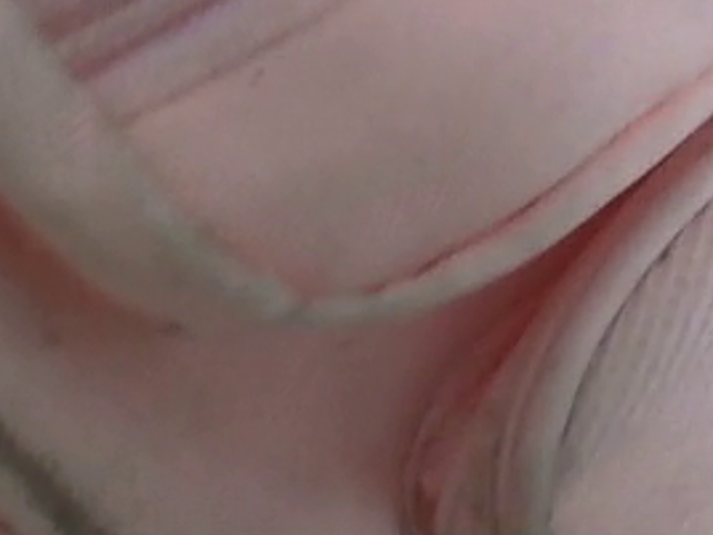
**Along the viewing direction, how far away is the surface at column 562, row 3, in cm? A rough figure will do. Just the number.**
9

**Which one is less deep in the scene, the surface at column 397, row 528 or the surface at column 304, row 211?**
surface at column 304, row 211

**Could you tell me how far apart the surface at column 397, row 528 and the surface at column 203, row 222 really are, in cm? A rough figure will do. Just the number.**
4

